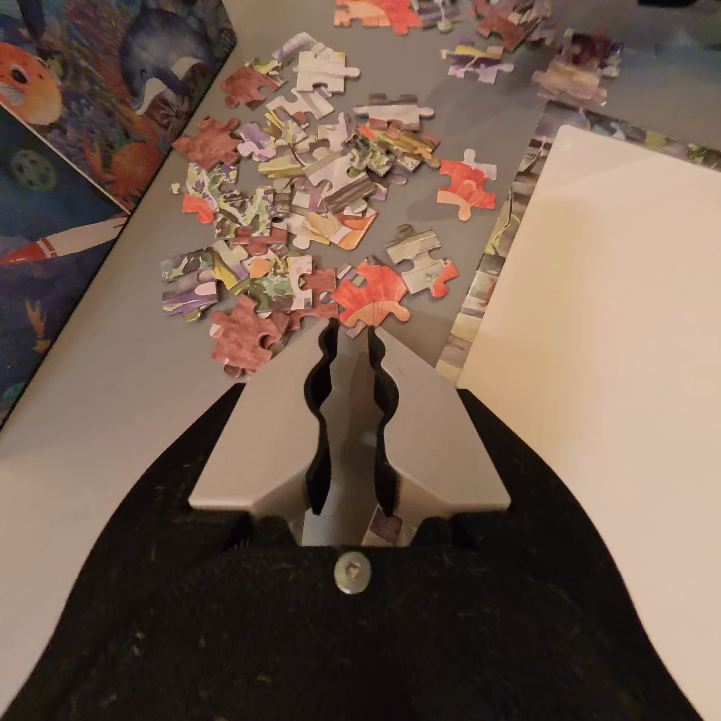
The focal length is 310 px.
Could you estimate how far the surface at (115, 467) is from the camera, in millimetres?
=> 154 millimeters.
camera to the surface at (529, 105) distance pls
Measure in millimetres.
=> 202 millimeters.
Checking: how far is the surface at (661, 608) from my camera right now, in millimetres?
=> 137 millimeters.
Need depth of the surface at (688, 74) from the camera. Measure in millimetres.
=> 205 millimeters.
